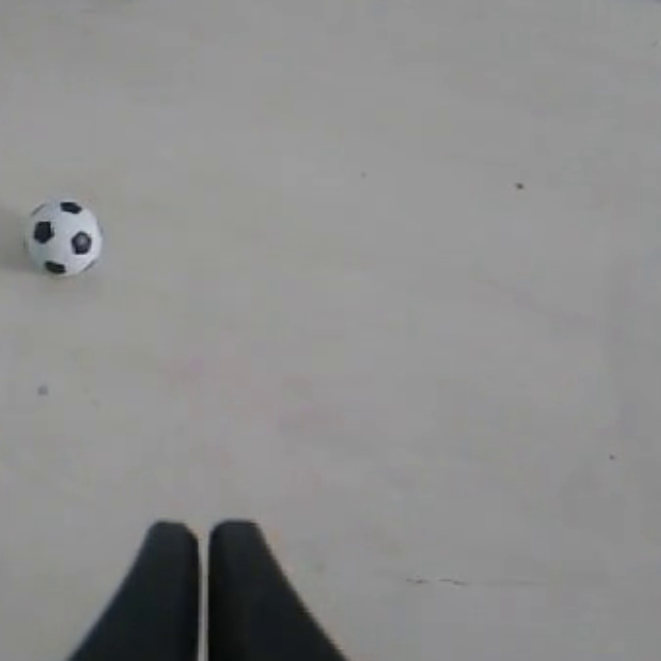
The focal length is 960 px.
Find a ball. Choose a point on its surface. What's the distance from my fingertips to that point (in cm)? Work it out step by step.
Where the fingertips would meet: pixel (211, 587), depth ≈ 12.0 cm
Ball: pixel (61, 228), depth ≈ 43.1 cm
Forward = object depth − fingertip depth = 43.1 − 12.0 = 31.1 cm
Right of the fingertips ≈ -6.9 cm
Down from the fingertips ≈ -7.9 cm
Total distance = √(forward² + right² + down²) = √(31.1² + (-6.9)² + (-7.9)²) = 32.8 cm
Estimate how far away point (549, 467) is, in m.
0.420
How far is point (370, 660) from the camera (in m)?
0.374
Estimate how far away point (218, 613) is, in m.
0.096
